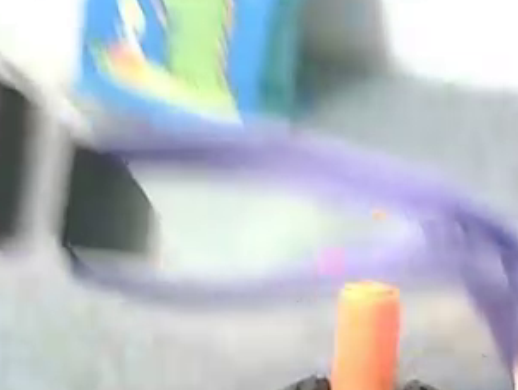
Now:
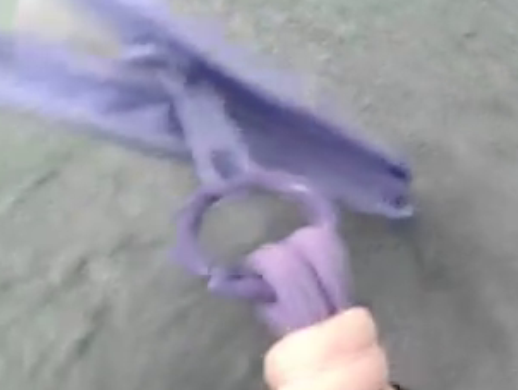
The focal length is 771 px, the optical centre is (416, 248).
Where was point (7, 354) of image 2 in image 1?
out of view
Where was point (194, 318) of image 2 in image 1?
out of view
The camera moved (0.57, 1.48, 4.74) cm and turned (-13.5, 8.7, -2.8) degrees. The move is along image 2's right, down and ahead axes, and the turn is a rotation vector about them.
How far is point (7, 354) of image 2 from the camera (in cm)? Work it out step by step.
Match in image 1: out of view, so can't triangulate
Estimated depth ≈ 26.8 cm
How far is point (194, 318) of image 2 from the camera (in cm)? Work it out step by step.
Match in image 1: out of view, so can't triangulate
Estimated depth ≈ 27.7 cm
